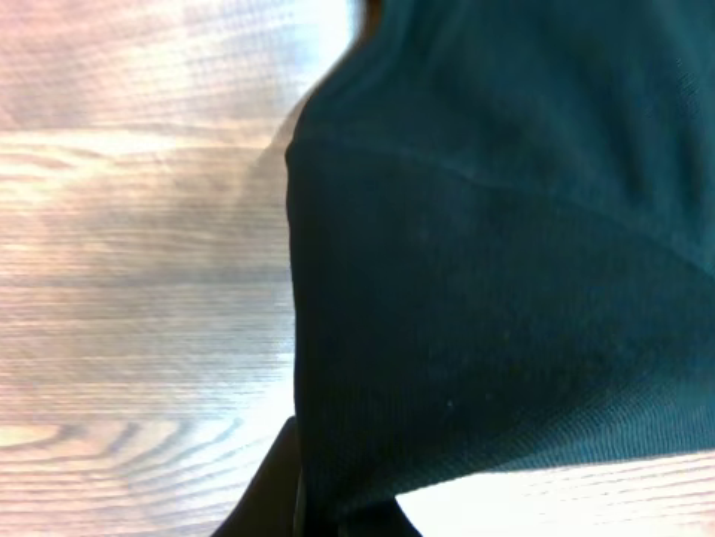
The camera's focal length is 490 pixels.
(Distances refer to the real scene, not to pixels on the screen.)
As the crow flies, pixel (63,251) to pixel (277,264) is 4.3in.
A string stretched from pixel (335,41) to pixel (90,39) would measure 4.4in.
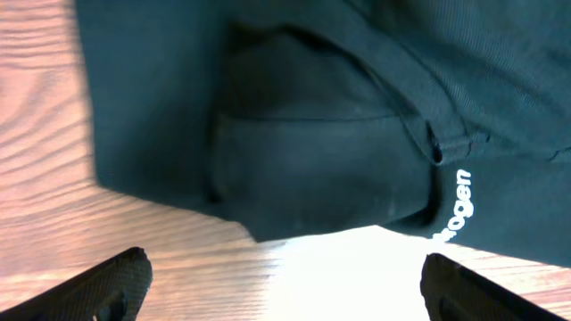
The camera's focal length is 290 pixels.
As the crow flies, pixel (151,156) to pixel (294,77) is 3.8in.
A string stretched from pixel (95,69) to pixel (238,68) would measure 3.1in.
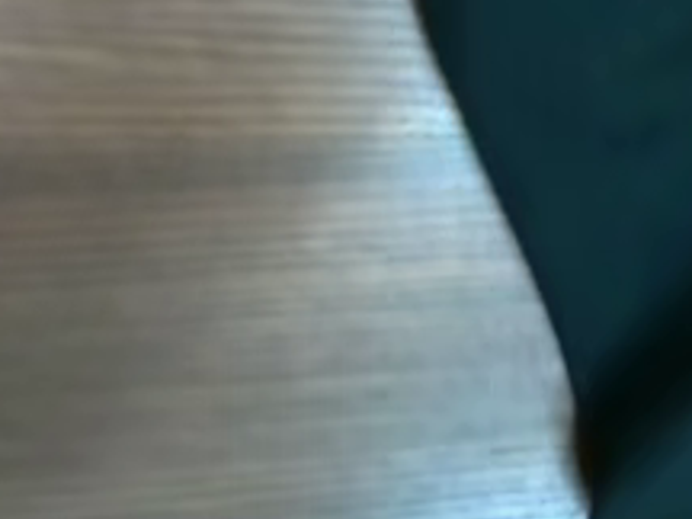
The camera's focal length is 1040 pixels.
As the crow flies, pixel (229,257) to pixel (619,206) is 3.3in.
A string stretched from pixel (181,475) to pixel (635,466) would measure 3.9in.
